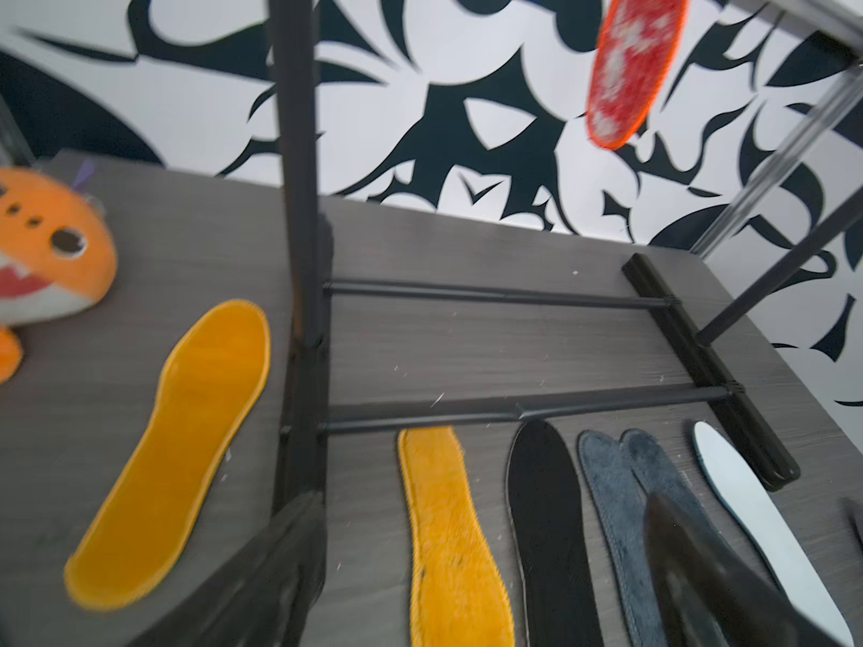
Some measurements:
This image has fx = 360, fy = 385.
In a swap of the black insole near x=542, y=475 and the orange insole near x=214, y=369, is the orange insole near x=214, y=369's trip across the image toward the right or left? right
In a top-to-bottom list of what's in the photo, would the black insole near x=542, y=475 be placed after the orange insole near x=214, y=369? yes
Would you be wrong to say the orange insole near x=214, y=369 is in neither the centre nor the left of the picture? yes
